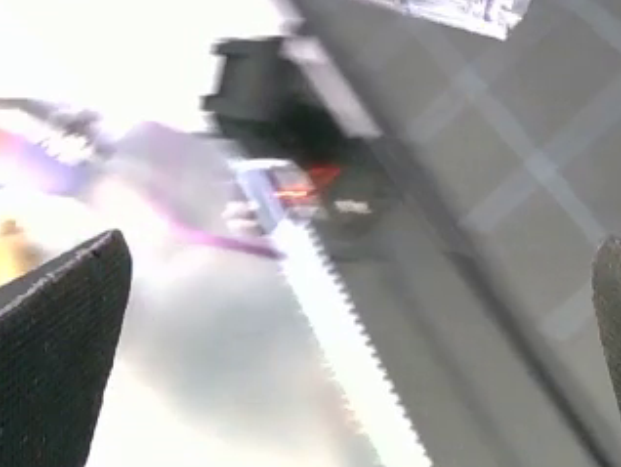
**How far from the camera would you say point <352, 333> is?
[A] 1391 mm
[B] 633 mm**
[B] 633 mm

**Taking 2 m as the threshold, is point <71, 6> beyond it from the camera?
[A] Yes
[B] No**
[B] No

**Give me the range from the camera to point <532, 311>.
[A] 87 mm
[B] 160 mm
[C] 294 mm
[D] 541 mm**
[D] 541 mm

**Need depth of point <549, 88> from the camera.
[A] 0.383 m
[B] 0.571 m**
[B] 0.571 m

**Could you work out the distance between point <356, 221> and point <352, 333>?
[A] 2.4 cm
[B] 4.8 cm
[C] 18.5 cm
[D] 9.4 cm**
[D] 9.4 cm

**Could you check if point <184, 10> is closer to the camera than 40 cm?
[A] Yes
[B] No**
[B] No

